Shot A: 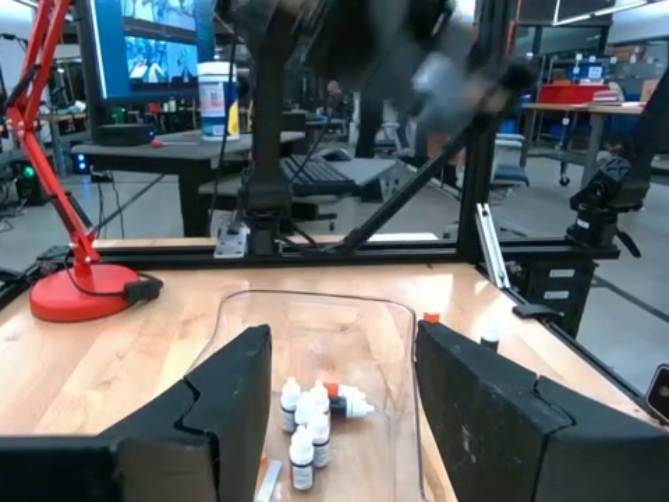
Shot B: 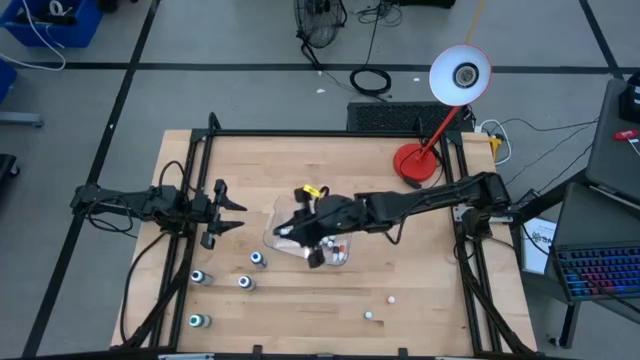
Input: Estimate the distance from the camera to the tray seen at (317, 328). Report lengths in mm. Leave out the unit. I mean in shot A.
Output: 564
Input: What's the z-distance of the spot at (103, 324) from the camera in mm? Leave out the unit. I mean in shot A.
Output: 548
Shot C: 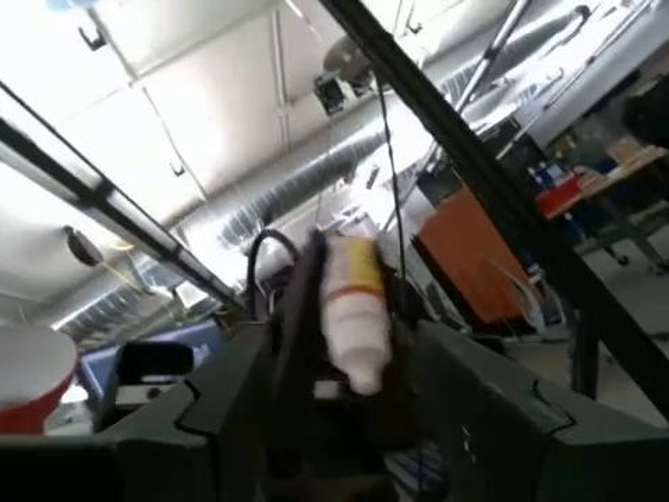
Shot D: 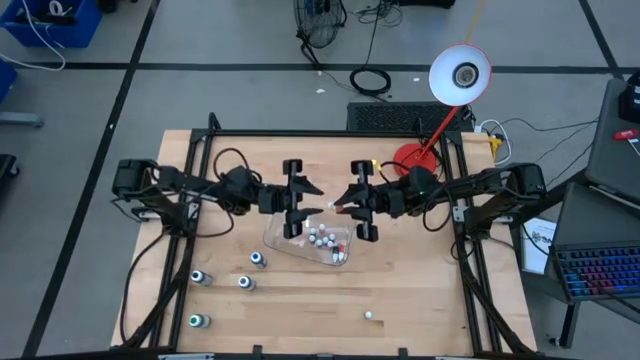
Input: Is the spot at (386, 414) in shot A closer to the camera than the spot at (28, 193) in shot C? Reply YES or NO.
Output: YES
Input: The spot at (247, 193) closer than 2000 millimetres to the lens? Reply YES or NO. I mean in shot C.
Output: NO
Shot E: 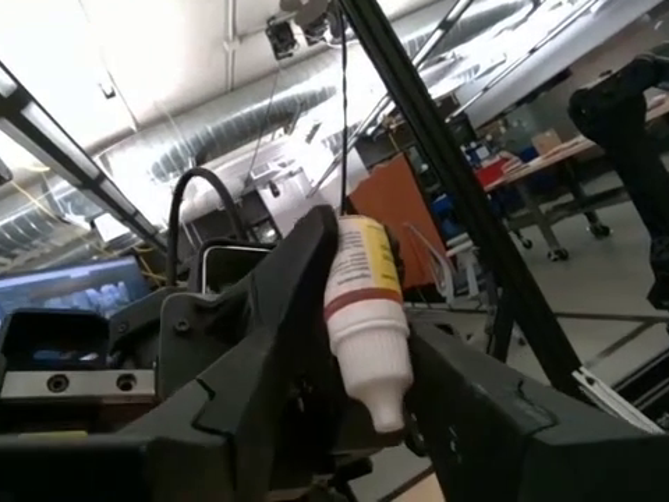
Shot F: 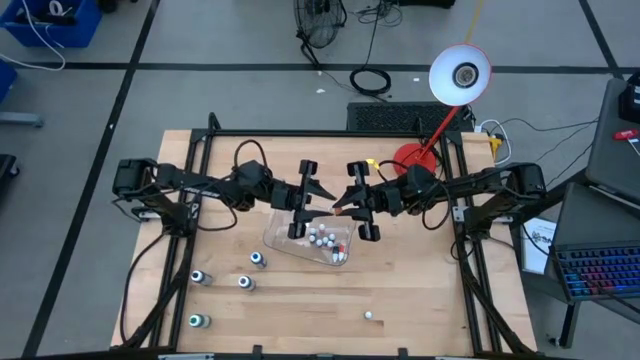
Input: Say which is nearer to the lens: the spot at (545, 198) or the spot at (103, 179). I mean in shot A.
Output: spot at (103, 179)
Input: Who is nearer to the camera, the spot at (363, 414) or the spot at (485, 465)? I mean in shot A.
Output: spot at (485, 465)
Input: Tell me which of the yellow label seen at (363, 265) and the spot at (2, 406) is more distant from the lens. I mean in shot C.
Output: spot at (2, 406)
